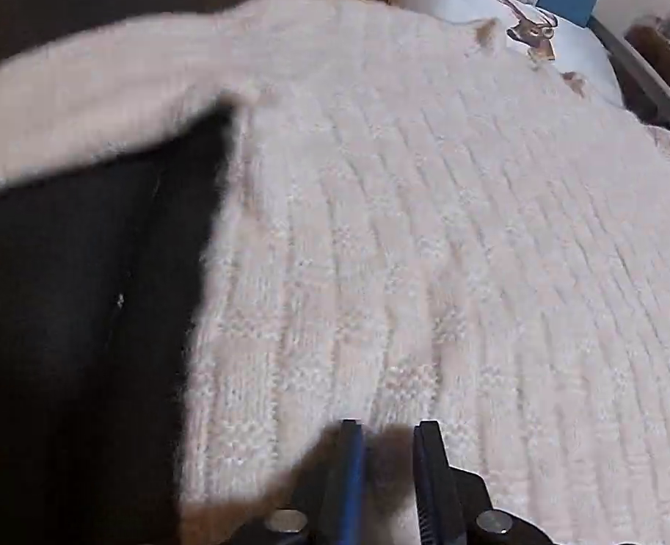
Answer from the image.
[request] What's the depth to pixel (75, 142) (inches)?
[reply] Roughly 6.1 in.
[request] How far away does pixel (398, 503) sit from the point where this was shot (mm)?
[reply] Roughly 111 mm.
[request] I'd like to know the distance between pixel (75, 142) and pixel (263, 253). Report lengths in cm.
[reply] Roughly 9.5 cm.
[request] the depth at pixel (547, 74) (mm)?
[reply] Roughly 334 mm.
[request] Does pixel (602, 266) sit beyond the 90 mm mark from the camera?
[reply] Yes.
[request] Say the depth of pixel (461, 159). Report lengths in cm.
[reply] Roughly 21.6 cm.
